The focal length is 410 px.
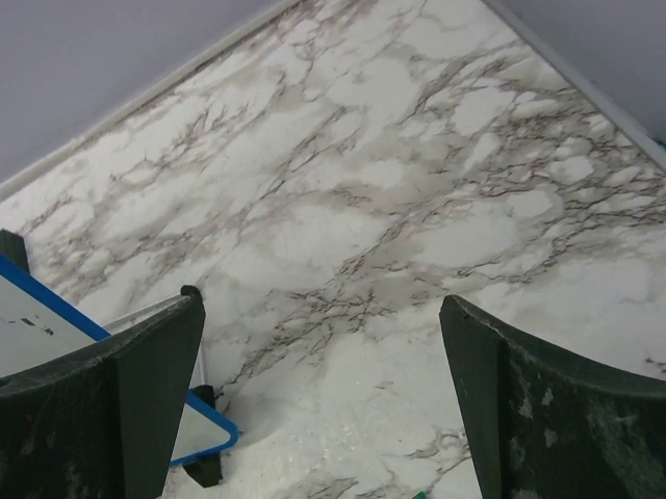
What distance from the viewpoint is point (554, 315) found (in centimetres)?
27.8

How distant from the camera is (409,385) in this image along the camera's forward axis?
0.294m

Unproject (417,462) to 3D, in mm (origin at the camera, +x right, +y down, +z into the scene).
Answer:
(55, 142, 273)

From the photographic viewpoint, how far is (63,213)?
0.507 metres

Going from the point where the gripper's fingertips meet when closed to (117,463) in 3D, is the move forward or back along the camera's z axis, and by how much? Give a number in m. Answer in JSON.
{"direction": "back", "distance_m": 0.057}

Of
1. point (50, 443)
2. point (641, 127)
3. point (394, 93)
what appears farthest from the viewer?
point (394, 93)

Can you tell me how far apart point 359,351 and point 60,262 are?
0.382 metres

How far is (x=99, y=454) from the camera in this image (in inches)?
3.38

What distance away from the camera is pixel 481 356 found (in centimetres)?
10.6

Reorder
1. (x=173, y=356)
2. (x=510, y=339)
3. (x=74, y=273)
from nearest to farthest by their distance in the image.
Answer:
(x=510, y=339)
(x=173, y=356)
(x=74, y=273)

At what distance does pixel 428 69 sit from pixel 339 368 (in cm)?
29.3

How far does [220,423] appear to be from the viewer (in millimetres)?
285

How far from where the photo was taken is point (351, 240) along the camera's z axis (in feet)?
1.160

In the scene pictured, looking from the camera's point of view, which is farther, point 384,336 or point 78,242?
point 78,242

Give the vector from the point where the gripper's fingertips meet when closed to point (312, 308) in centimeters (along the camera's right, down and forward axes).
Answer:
(-1.4, 2.7, 19.3)

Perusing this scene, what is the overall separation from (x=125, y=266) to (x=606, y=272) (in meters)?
0.441

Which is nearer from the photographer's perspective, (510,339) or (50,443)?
(50,443)

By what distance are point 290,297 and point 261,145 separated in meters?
0.178

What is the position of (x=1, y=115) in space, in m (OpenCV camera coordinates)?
(-0.428, -0.175, 0.516)

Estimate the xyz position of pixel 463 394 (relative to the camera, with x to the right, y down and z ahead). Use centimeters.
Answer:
(3.8, 4.2, 12.0)

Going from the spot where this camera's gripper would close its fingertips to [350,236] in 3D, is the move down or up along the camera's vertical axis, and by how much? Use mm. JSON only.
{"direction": "up", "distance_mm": 33}

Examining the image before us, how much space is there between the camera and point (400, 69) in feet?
1.338

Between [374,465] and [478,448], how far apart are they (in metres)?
0.197

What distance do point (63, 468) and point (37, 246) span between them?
20.99 inches

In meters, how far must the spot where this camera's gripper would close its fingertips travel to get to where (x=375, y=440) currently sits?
0.182

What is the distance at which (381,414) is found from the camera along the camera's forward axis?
293 millimetres
